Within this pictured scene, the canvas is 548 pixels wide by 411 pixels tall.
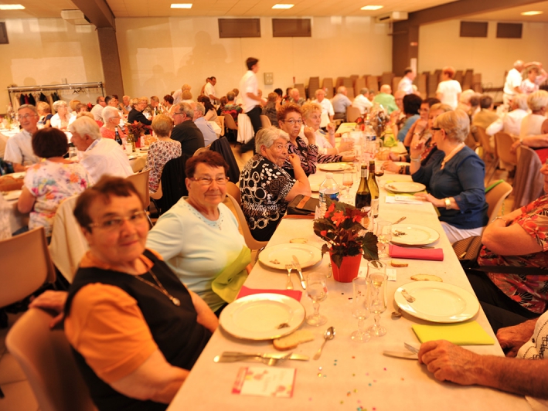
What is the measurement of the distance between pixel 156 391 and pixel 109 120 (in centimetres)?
559

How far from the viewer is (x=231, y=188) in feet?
9.92

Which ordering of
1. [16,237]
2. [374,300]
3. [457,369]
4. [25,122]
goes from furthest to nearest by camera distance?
[25,122] > [16,237] > [374,300] > [457,369]

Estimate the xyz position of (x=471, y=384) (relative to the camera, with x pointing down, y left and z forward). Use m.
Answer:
(0.49, -0.54, 1.11)

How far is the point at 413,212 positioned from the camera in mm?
2613

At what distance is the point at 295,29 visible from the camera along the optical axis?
1378cm

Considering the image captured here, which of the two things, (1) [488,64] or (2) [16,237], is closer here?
(2) [16,237]

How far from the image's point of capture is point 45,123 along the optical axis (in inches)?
308

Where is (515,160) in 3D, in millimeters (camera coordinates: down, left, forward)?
(-630, -3357, 5586)

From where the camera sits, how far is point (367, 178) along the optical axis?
2.55m

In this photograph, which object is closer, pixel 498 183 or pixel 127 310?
pixel 127 310

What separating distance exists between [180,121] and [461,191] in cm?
390

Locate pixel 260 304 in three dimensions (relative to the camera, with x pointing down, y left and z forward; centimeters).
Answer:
(37, 5, 150)

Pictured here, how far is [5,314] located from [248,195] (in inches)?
79.3

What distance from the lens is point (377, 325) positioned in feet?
4.42

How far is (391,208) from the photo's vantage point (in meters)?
2.68

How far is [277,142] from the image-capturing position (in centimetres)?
291

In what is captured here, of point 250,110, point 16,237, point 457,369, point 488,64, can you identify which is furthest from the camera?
point 488,64

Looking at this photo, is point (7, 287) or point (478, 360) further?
point (7, 287)

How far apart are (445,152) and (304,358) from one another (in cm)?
248

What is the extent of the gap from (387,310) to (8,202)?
294cm

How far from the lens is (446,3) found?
11.7 meters

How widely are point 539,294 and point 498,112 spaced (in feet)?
25.4
